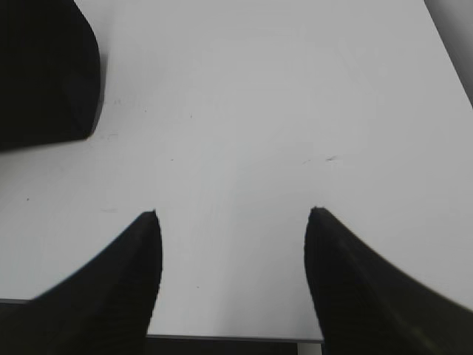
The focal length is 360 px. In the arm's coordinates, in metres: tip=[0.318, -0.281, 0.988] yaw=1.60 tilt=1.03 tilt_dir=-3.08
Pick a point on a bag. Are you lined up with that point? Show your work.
Bag: pixel (44, 66)
Going straight down, the gripper lands at: (242, 342)
Offset right in the image ≈ -0.181 m
Offset up in the image ≈ 0.226 m
Image right, in the arm's axes = (cos(yaw), sin(yaw)) = (cos(1.60), sin(1.60)) = (-0.029, 1.000)
Image up, in the arm's axes = (-sin(yaw), cos(yaw)) = (-1.000, -0.029)
Move = offset right · image right + offset up · image up = -0.181 · (-0.029, 1.000) + 0.226 · (-1.000, -0.029) = (-0.221, -0.188) m
Target = tip + move = (0.318, -0.281) + (-0.221, -0.188) = (0.097, -0.469) m
Length of the move = √((-0.221)² + (-0.188)²) = 0.290 m
Lined up (within 0.02 m)? 0.290 ≥ 0.02, so no
